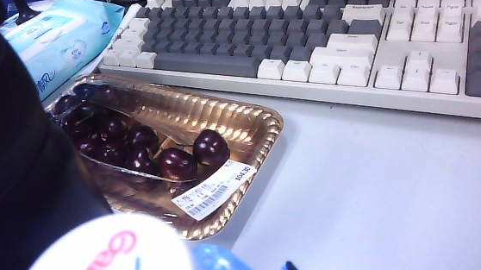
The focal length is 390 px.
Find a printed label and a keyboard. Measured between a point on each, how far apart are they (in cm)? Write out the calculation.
Printed label: at (203, 197), depth ≈ 28.1 cm
Keyboard: at (401, 50), depth ≈ 32.7 cm
Difference across the image ≈ 19.8 cm
Depth difference = 32.7 − 28.1 = 4.6 cm
Straight-line distance = √(difference across the image² + depth difference²) = √(19.8² + 4.6²) = 20.3 cm
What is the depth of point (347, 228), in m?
0.259
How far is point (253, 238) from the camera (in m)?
0.268
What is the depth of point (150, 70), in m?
0.424
